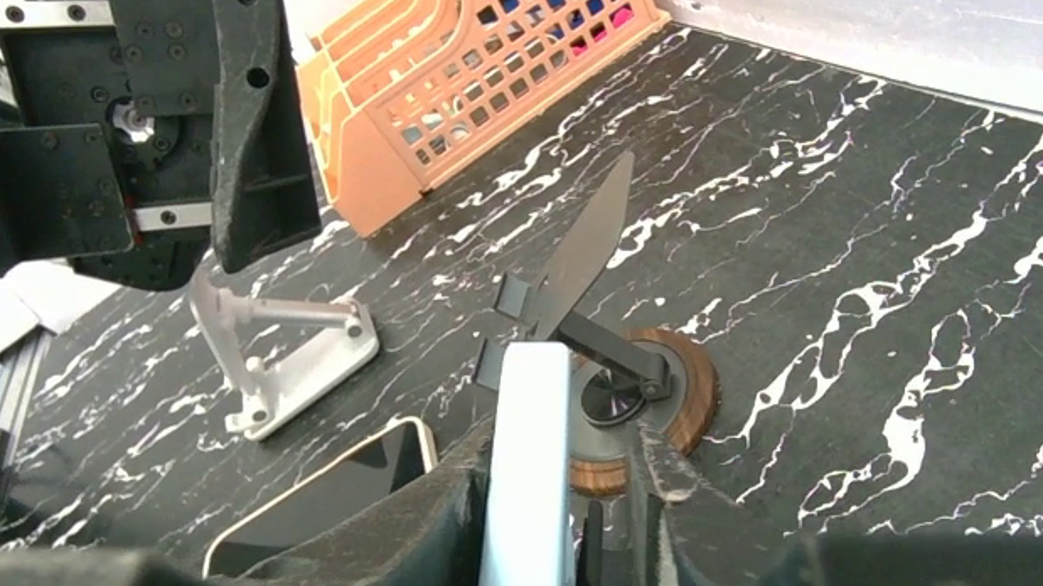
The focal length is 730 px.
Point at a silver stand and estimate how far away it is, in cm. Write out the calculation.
Location: (282, 386)
Edges: (216, 359), (367, 312)
Apparent size = √((367 − 216)² + (359 − 312)²) = 158 px
Real size ≈ 9.9 cm
Depth = focal length × real size / apparent size = 730 × 9.9 / 158 = 45.7 cm
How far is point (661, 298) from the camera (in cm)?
40.3
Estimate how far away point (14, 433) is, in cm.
71.2
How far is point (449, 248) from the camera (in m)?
0.547
